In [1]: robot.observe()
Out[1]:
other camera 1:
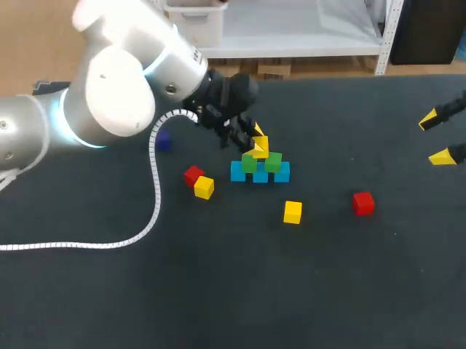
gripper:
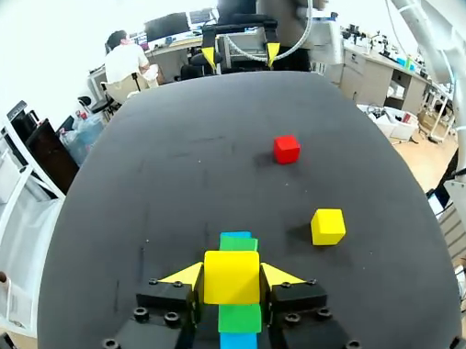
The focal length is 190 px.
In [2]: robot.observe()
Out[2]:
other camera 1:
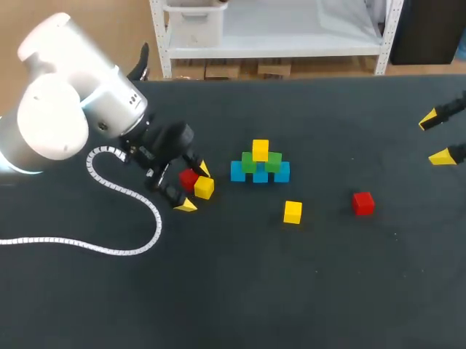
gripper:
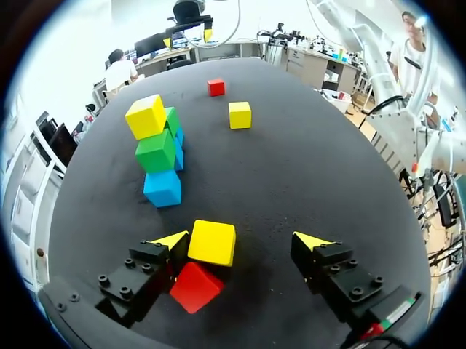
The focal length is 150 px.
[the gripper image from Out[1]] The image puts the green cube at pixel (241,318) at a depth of 10.7 centimeters.
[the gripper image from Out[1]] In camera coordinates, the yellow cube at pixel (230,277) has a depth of 9.2 centimeters.
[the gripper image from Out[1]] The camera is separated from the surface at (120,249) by 20.9 centimeters.
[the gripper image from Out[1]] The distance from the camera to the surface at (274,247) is 20.1 centimeters.
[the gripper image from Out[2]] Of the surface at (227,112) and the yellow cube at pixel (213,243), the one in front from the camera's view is the yellow cube at pixel (213,243).
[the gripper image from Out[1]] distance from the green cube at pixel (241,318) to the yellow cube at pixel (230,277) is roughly 4.9 centimeters
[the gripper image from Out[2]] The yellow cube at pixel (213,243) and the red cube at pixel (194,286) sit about 3.5 centimeters from each other.
